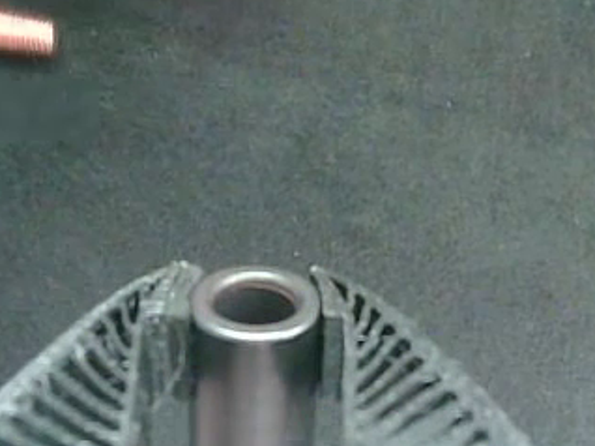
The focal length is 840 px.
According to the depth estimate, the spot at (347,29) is 25 cm from the camera.
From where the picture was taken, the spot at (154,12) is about 25 cm away.
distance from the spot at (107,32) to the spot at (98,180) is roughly 4 cm
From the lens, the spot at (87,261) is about 24 cm away.
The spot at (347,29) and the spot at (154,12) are 6 cm apart.
